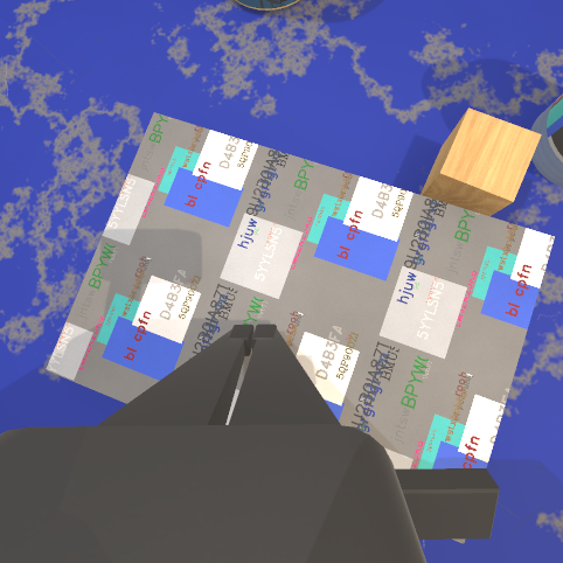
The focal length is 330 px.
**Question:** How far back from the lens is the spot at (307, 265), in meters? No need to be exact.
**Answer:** Its depth is about 0.17 meters.

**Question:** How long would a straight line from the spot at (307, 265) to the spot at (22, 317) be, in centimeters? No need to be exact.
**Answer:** My estimate is 17 centimeters.

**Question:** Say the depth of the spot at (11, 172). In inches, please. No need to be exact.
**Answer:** Close to 8 inches.

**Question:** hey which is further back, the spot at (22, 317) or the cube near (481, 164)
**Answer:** The more distant is the spot at (22, 317).

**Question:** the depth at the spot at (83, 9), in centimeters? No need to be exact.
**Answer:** It's 22 centimeters away.

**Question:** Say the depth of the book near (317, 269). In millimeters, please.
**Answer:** Roughly 165 millimeters.

